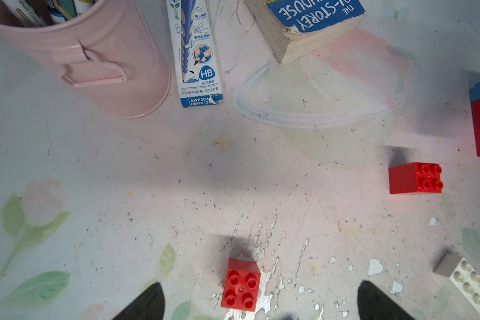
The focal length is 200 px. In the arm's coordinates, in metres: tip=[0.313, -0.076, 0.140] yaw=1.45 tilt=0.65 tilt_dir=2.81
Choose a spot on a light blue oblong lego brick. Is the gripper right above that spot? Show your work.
Light blue oblong lego brick: pixel (479, 92)
Going straight down, the gripper lands at: (242, 240)
Error right in the image ≈ 0.330 m
Error up in the image ≈ 0.186 m
Image right, in the arm's axes = (cos(yaw), sin(yaw)) = (cos(1.45), sin(1.45)) = (0.121, 0.993)
Image up, in the arm's axes = (-sin(yaw), cos(yaw)) = (-0.993, 0.121)
Move = error right · image right + error up · image up = 0.330 · (0.121, 0.993) + 0.186 · (-0.993, 0.121) = (-0.145, 0.350) m
Goal = tip + move = (0.313, -0.076) + (-0.145, 0.350) = (0.168, 0.274) m
Length of the move = √((-0.145)² + 0.350²) = 0.379 m
Lined up (within 0.02 m)? 0.379 ≥ 0.02, so no
